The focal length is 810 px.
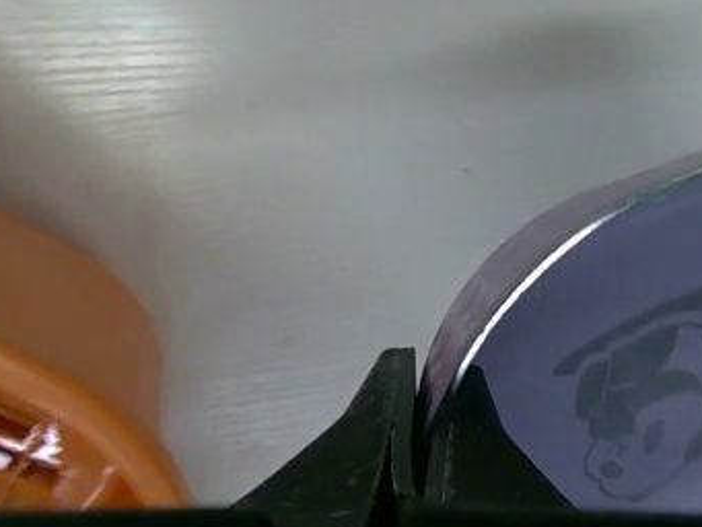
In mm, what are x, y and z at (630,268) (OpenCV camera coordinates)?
(58, 1, 162)

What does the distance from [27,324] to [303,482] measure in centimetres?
14.7

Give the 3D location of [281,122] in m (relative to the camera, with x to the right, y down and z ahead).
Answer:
(-0.028, -0.058, 0.346)

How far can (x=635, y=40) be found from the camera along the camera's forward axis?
356 millimetres

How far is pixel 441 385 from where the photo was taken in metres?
0.119

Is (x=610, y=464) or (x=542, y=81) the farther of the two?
(x=542, y=81)

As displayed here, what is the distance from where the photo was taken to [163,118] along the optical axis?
0.339 m

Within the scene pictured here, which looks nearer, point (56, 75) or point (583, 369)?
point (583, 369)

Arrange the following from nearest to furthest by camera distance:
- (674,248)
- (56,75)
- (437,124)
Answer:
(674,248), (56,75), (437,124)

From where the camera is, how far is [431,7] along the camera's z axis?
34.1cm

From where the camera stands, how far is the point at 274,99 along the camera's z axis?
0.343 meters

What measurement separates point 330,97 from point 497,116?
0.074 m

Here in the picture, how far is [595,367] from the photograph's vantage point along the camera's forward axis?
0.548 ft

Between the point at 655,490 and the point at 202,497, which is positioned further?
the point at 202,497

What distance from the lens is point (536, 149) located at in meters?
0.363

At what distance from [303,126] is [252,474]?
0.164m

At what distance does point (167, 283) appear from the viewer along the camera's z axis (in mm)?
357

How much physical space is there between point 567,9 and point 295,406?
217 millimetres

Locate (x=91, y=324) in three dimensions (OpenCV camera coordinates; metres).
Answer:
(-0.078, 0.019, 0.258)

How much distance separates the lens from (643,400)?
0.570 feet

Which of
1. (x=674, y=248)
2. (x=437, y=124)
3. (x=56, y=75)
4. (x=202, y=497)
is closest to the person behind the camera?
(x=674, y=248)

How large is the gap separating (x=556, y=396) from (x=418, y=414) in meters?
0.062

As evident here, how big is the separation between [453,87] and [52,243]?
0.572 ft
